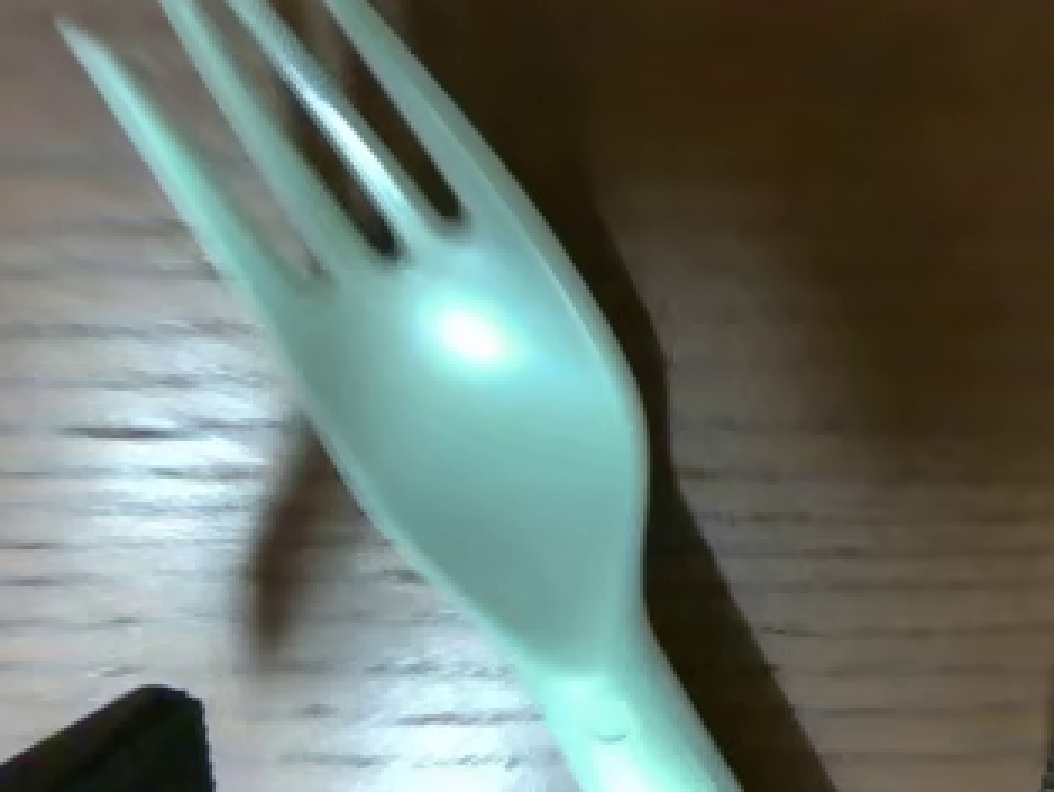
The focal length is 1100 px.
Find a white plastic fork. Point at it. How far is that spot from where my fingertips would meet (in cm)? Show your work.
Where the fingertips would meet: at (613, 787), depth ≈ 9.5 cm
White plastic fork: at (466, 385), depth ≈ 8.7 cm
Ahead = object depth − fingertip depth = 8.7 − 9.5 = -0.8 cm
Right of the fingertips ≈ -1.2 cm
Down from the fingertips ≈ -3.5 cm
Total distance = √(ahead² + right² + down²) = √((-0.8)² + (-1.2)² + (-3.5)²) = 3.8 cm
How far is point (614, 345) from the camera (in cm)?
8.6
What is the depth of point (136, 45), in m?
0.083
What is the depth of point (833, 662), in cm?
9.9
